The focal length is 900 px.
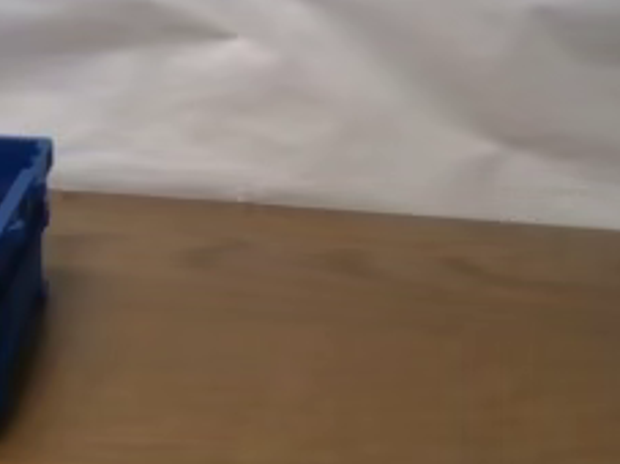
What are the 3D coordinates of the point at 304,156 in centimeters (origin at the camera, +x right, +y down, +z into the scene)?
(-0.5, -5.0, 62.0)

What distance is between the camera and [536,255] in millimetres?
609

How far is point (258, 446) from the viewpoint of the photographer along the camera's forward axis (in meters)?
0.389

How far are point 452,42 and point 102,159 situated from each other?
24.2 cm

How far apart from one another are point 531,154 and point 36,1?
0.341 meters

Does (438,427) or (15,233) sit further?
(438,427)

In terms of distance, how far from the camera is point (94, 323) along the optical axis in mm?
466

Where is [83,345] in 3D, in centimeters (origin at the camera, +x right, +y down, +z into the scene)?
(-11.6, 5.8, 44.6)

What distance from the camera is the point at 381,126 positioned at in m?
0.614

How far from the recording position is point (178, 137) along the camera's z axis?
606mm

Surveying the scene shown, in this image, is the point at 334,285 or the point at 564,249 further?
the point at 564,249

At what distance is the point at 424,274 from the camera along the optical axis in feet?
1.850

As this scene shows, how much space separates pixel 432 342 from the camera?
0.488 m

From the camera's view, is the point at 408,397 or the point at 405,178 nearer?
the point at 408,397

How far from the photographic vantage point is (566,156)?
0.637 m

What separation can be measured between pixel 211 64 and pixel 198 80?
0.046ft

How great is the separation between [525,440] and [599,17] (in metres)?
0.301

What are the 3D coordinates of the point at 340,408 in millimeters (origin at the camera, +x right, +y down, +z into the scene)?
(14, 84, 424)

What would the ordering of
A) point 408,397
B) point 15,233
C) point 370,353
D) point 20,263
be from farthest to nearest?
point 370,353, point 408,397, point 20,263, point 15,233

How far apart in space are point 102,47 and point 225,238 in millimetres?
144

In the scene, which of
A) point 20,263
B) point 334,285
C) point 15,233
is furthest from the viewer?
point 334,285

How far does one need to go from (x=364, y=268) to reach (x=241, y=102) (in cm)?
13.8

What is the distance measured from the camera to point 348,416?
1.371 feet
